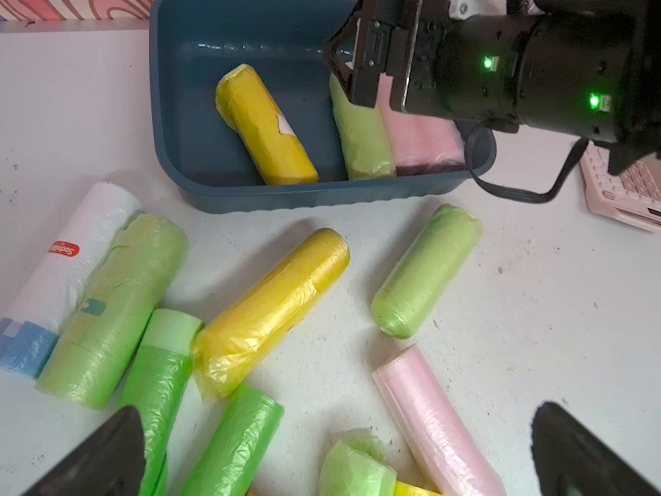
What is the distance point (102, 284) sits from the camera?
0.985 ft

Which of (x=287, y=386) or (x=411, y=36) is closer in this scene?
(x=411, y=36)

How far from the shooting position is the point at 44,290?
0.963 ft

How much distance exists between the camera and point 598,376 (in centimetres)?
43.5

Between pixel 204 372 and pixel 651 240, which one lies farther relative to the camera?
pixel 651 240

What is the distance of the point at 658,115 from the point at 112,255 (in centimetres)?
35.4

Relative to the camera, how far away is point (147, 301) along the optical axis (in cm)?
31.2

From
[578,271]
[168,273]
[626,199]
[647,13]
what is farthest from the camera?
[626,199]

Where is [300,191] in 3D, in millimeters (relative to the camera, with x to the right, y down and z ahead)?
(-26, -47, 341)

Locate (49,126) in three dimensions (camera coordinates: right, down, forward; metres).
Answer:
(-0.277, -0.113, 0.380)

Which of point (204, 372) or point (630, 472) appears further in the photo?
point (204, 372)

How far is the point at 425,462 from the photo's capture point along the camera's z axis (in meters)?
0.33

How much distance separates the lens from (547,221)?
1.643 feet

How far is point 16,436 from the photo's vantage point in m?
0.29

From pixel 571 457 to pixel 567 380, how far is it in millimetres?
407

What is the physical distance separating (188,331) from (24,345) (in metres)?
0.10

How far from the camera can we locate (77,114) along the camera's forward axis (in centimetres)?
39.2

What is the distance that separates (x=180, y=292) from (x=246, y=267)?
2.43 inches

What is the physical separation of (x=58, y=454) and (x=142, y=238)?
0.501 ft

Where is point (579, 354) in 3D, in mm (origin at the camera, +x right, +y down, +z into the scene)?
(272, 106, 439)

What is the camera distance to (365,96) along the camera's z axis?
253 mm

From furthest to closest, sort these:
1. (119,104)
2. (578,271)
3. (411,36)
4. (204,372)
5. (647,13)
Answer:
(578,271)
(119,104)
(204,372)
(411,36)
(647,13)

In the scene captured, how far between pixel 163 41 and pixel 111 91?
0.257ft
